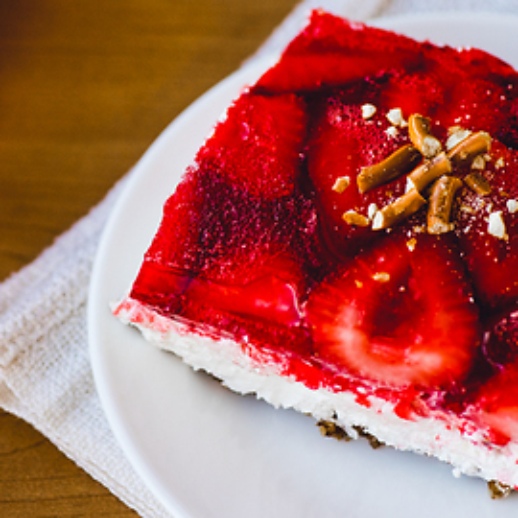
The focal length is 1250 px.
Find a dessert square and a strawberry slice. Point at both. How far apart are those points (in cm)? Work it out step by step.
Dessert square: at (424, 254), depth ≈ 19.9 cm
Strawberry slice: at (398, 313), depth ≈ 19.6 cm
Difference across the image ≈ 1.0 cm
Depth difference = 19.9 - 19.6 = 0.3 cm
Straight-line distance = sqrt(difference across the image^2 + depth difference^2) = sqrt(1.0^2 + 0.3^2) = 1.0 cm
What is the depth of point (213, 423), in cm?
22.1
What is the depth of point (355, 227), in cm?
20.3
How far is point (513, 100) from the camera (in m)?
0.21
